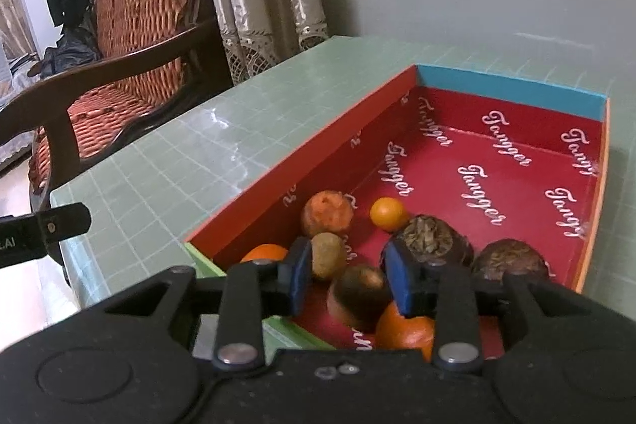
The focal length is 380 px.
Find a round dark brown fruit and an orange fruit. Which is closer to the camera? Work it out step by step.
Round dark brown fruit: pixel (507, 255), depth: about 16.9 cm
Orange fruit: pixel (387, 214), depth: about 22.1 cm
Depths: 16.9 < 22.1
Answer: round dark brown fruit
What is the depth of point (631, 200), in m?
0.208
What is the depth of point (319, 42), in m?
0.674
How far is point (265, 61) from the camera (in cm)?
66.8
